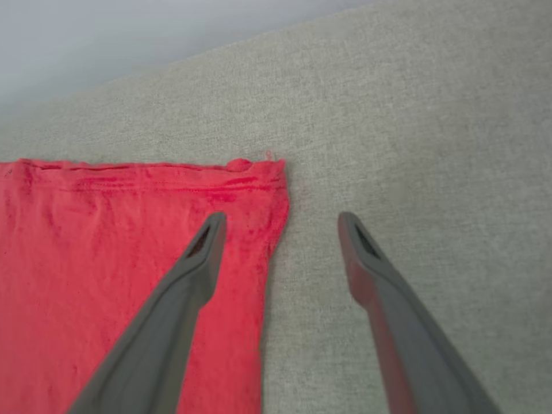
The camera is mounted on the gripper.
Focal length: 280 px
- Is the spot at (x=53, y=272) nearer the camera than the spot at (x=240, y=279) is? Format: JSON
- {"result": false}
- If I'm looking through this camera, how far away is the spot at (x=65, y=134) (cm)? Round it. Format: JSON
- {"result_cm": 26}
- Looking at this photo, is the spot at (x=540, y=240) or the spot at (x=50, y=395) farther from where the picture was taken? Format: JSON
- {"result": "spot at (x=50, y=395)"}
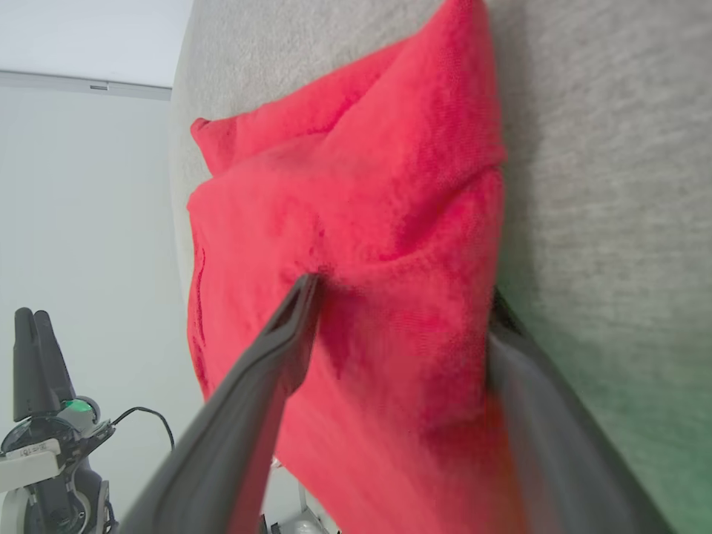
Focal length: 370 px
- Is the spot at (x=492, y=20) nearer the camera than the spot at (x=391, y=59) is? Format: JSON
- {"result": true}
- If I'm looking through this camera, how far away is the spot at (x=605, y=403) (cm)? Round it. Format: JSON
- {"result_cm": 7}
- Looking at this photo, is the spot at (x=657, y=142) or the spot at (x=367, y=347) farther from where the picture was taken? Format: JSON
- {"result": "spot at (x=367, y=347)"}
